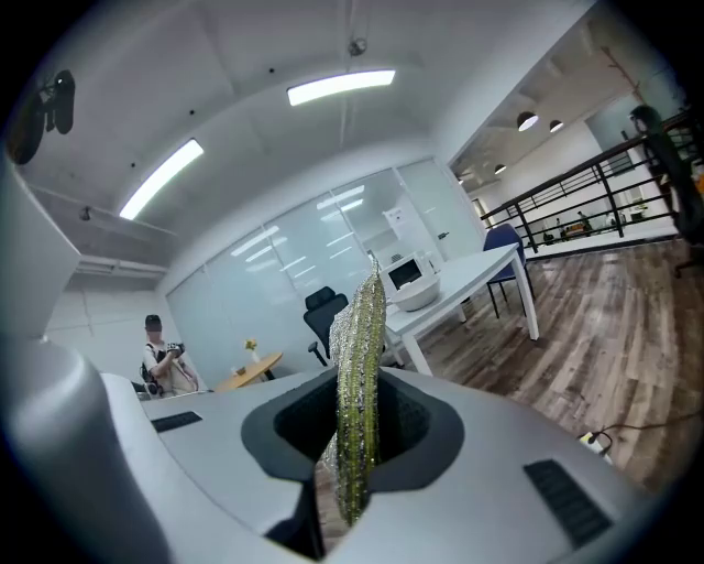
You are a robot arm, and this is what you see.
> how far away is pixel (457,236) from the camera in this shot
[cm] Answer in JSON.
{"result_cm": 239}
> Estimate depth: pixel (340,234). [cm] Answer in JSON.
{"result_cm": 222}
> Give the depth of pixel (233,238) relative to the camera. [cm] Answer in JSON.
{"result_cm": 206}
> Tell me the distance between the camera and pixel (297,283). [cm] Answer in JSON.
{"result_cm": 214}
> In this picture, how far from the camera is pixel (432,241)? [cm] Answer in JSON.
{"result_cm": 236}
> Depth estimate for pixel (304,296), please. [cm] Answer in JSON.
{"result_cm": 214}
> Looking at this photo, what's the depth of pixel (316,269)? [cm] Answer in JSON.
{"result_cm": 217}
